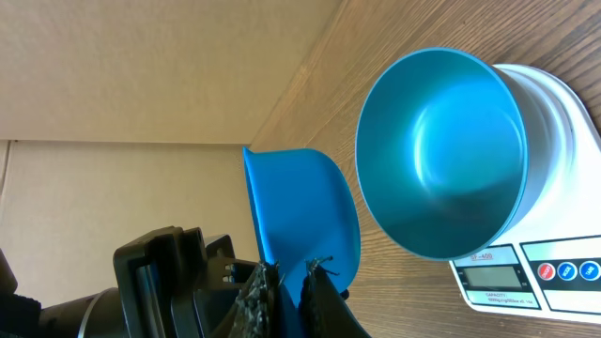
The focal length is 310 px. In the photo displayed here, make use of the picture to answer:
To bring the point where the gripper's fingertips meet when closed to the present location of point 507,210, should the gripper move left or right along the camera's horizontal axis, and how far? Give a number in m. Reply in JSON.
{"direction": "right", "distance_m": 0.164}

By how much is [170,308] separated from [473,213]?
25.2cm

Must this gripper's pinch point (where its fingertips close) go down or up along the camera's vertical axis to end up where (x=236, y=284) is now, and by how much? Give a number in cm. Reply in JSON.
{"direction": "down", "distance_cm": 1.8}

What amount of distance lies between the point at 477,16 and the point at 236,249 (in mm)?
744

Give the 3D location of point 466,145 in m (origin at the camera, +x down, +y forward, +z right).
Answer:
(-0.020, 0.278, 0.154)

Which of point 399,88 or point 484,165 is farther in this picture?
point 399,88

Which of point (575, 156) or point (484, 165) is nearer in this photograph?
point (575, 156)

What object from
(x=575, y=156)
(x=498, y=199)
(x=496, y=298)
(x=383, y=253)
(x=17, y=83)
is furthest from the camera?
(x=17, y=83)

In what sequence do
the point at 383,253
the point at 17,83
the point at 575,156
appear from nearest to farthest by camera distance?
the point at 575,156 < the point at 383,253 < the point at 17,83

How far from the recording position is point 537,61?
254mm

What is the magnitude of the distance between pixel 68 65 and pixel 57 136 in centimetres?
23.2

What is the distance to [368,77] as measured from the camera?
44.9 cm

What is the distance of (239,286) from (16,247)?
714mm

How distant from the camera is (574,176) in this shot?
0.217 metres

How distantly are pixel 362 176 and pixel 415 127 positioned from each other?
7.5 cm

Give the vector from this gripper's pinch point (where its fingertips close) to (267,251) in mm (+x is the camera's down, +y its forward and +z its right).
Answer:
(-2, 26, -12)

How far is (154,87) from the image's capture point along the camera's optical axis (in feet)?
1.897

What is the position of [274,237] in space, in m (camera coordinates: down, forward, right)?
(0.028, 0.122, -0.009)

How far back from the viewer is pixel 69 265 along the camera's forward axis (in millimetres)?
631

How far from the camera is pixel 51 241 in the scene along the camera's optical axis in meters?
0.627

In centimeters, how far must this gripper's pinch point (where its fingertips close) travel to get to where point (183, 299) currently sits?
5.6

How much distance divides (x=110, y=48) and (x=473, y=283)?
58.2 cm

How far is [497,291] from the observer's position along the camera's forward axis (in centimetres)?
27.8

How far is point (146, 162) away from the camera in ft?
2.494

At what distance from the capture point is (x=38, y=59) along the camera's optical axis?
46.0 cm

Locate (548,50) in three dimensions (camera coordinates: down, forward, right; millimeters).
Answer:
(-96, 247, 205)

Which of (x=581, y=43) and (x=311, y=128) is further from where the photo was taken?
(x=311, y=128)
